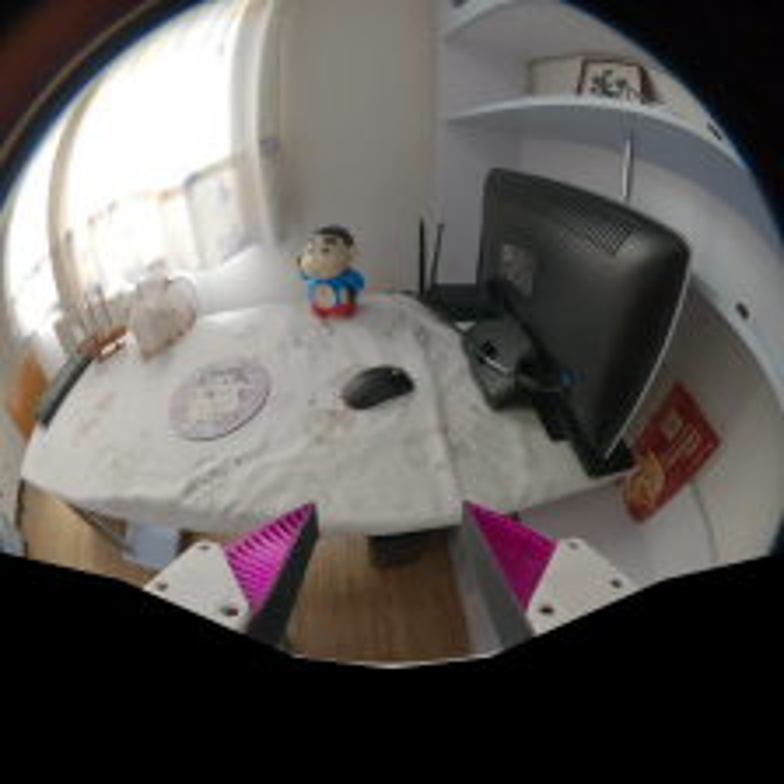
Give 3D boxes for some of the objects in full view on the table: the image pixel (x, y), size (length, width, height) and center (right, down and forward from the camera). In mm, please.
1. black computer mouse: [372, 386]; [120, 53, 36]; [-24, -9, 532] mm

